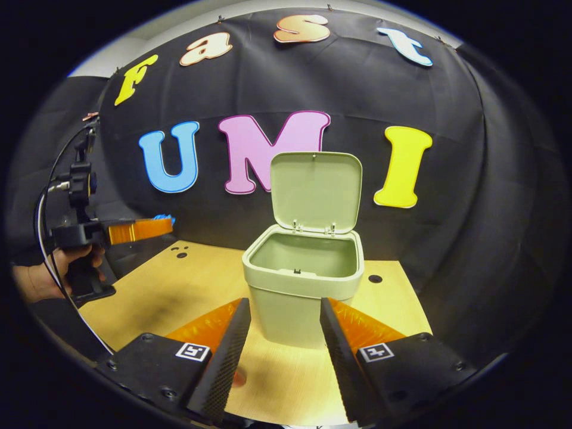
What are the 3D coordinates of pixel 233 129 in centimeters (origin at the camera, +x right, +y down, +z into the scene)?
(-17.0, -31.2, 54.7)

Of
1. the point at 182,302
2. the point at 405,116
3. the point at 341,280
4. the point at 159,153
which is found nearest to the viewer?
the point at 341,280

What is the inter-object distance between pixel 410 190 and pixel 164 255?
3.411ft

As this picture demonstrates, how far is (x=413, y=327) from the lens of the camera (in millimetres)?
346

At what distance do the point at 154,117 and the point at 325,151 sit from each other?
2.290 ft

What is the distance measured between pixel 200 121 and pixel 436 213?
898 millimetres

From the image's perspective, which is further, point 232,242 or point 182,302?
point 232,242

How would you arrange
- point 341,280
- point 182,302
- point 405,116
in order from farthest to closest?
point 182,302 > point 405,116 > point 341,280

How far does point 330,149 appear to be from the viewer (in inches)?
20.45

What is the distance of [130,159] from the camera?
25.47 inches

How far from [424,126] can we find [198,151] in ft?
2.486

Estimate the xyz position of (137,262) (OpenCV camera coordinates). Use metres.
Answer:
(-0.858, 0.303, 0.823)

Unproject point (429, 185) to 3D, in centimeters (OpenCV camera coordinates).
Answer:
(45.9, -11.2, 48.0)

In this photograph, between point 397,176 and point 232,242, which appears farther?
point 232,242

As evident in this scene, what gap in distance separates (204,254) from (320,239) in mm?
591

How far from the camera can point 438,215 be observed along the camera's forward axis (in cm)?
51.5

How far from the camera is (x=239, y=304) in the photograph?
5.07 inches

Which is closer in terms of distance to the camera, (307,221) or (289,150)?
(307,221)

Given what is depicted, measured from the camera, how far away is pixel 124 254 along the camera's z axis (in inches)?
30.68

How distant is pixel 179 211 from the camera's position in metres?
0.758

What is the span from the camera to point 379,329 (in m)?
0.086

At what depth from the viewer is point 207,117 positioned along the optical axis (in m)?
0.541

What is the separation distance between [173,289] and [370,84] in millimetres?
981
